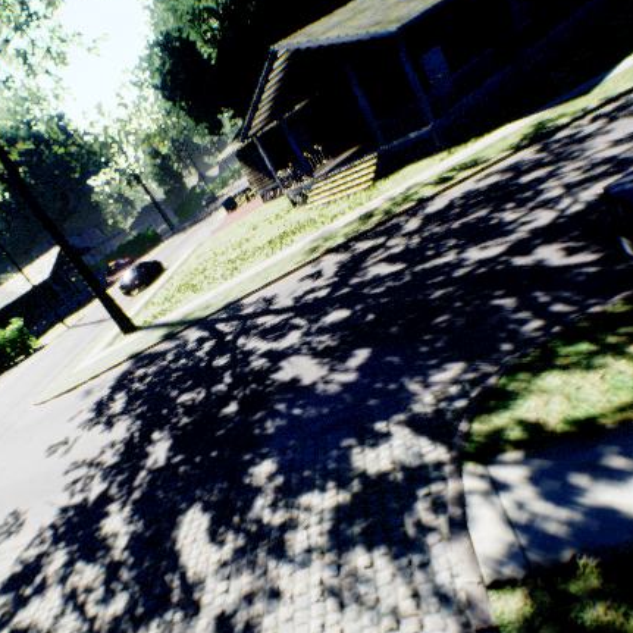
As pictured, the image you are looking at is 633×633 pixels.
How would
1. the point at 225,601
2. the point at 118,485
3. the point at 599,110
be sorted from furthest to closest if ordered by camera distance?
1. the point at 599,110
2. the point at 118,485
3. the point at 225,601

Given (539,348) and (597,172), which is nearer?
(539,348)

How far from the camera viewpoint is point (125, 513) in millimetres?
7445

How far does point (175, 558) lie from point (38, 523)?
4.96 metres

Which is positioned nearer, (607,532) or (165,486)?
(607,532)

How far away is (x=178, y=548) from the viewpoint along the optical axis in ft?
19.5

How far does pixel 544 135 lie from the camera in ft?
45.3

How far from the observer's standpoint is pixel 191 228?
60229 millimetres

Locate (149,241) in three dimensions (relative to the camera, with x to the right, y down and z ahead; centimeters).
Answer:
(-2461, -1074, 6703)

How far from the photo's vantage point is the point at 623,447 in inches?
170

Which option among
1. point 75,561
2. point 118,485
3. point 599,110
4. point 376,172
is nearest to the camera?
point 75,561

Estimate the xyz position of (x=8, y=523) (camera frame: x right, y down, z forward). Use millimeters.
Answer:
(-6985, 4681, 9561)

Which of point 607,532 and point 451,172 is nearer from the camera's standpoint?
point 607,532

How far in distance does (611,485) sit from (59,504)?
31.6ft

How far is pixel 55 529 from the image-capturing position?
821 centimetres

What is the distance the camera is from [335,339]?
933 centimetres

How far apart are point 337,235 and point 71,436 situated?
34.2 feet

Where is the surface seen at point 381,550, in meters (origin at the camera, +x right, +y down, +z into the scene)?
(0.61, 2.30, 4.54)

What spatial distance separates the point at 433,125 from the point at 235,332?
1134 cm

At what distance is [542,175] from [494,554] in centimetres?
967

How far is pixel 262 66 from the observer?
116 ft

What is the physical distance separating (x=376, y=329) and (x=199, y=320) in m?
9.08

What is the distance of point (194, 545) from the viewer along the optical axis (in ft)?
19.2
